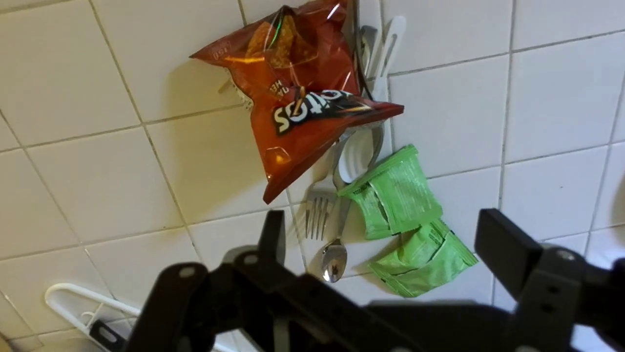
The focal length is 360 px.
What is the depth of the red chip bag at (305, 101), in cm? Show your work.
Actual size ≈ 10.6 cm
Endpoints: (262, 19), (329, 146)
Apparent size = √((329 − 262)² + (146 − 19)²) = 144 px
Distance = focal length × actual size ÷ apparent size = 360 × 10.6 ÷ 144 = 26.5 cm
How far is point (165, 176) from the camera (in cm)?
35.0
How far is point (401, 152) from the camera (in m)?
0.341
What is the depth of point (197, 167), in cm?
34.6
